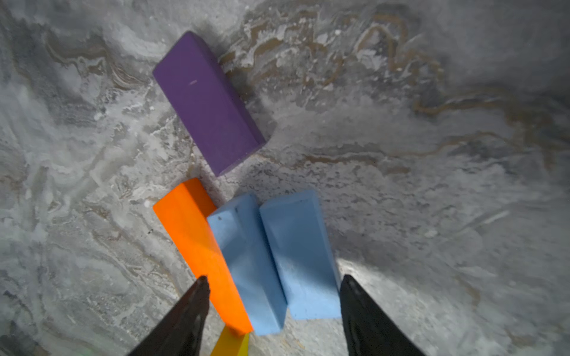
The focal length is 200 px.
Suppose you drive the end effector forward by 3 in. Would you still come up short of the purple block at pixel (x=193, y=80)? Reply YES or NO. NO
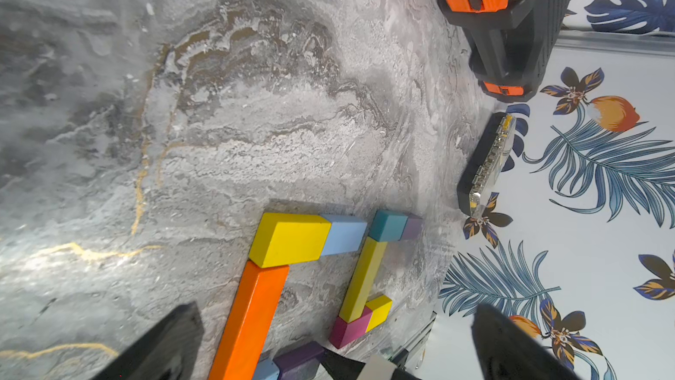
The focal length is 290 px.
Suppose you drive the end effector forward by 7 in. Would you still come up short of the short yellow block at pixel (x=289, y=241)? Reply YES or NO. NO
